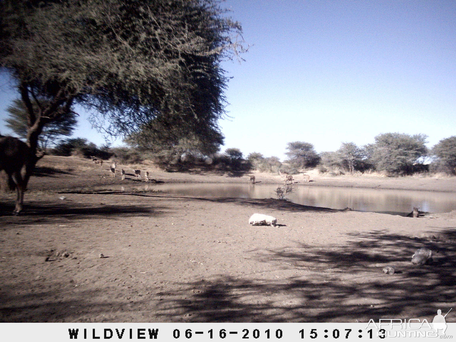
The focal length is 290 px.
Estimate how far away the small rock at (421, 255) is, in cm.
484.4
